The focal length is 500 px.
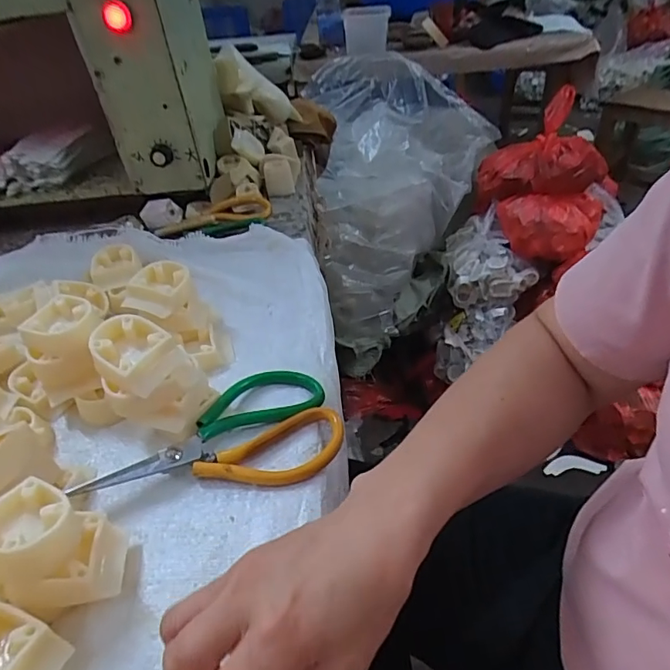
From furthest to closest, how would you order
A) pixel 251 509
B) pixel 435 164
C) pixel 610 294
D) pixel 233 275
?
pixel 435 164
pixel 233 275
pixel 251 509
pixel 610 294

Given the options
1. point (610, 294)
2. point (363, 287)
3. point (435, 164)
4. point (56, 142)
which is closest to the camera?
point (610, 294)

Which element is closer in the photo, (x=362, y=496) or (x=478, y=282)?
(x=362, y=496)

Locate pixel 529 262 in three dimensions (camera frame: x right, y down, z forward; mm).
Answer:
(461, -173, 1192)

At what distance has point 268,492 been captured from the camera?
34.0 centimetres

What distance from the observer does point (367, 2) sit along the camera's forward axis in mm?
1614

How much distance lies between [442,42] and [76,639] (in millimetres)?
1750

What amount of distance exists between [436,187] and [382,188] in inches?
6.63

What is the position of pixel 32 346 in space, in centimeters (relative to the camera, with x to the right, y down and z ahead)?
(-23.2, 0.9, 38.7)

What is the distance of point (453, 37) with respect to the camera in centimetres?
164.0

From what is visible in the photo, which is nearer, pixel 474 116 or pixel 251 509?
pixel 251 509

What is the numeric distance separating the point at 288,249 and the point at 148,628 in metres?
0.405

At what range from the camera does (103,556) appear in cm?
29.1

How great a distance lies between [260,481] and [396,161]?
987mm

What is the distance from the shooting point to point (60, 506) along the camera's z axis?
11.01 inches

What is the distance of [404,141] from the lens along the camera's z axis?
1.191 m

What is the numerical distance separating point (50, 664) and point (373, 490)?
0.184 meters

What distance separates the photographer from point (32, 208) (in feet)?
2.251

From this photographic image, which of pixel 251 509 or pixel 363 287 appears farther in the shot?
pixel 363 287

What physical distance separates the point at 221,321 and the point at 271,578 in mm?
306

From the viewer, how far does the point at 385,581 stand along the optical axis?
22.0 centimetres

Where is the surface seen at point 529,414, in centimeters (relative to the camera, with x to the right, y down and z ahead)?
(11.6, 4.8, 30.2)

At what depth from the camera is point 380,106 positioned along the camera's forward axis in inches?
46.88
